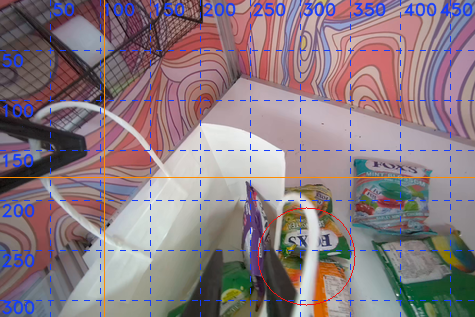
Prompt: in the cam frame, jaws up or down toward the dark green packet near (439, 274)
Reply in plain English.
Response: Direction: down.

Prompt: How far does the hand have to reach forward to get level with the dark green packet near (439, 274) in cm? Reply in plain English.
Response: Close to 10.8 centimeters.

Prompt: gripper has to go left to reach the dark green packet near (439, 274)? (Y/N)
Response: N.

